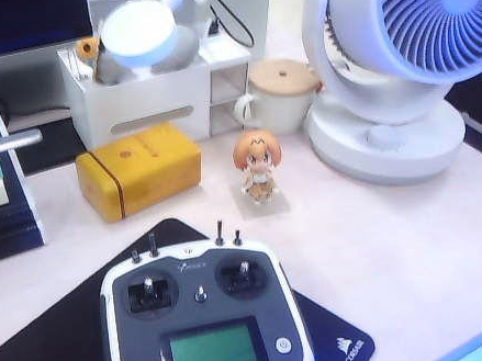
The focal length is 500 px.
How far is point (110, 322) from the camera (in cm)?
43.3
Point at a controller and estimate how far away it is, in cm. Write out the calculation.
Pixel: (203, 311)
Opposite edges: (104, 338), (295, 304)
Size in pixels = √((295 − 104)² + (338 − 304)²) = 194 px
Actual size ≈ 17.0 cm
Depth = focal length × actual size / size in pixels = 500 × 17.0 / 194 = 43.8 cm
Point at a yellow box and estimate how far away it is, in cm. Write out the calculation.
Pixel: (137, 170)
Opposite edges: (84, 193), (198, 148)
Size in pixels = √((198 − 84)² + (193 − 148)²) = 123 px
Actual size ≈ 15.1 cm
Depth = focal length × actual size / size in pixels = 500 × 15.1 / 123 = 61.4 cm
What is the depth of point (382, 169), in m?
0.636
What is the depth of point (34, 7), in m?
0.529
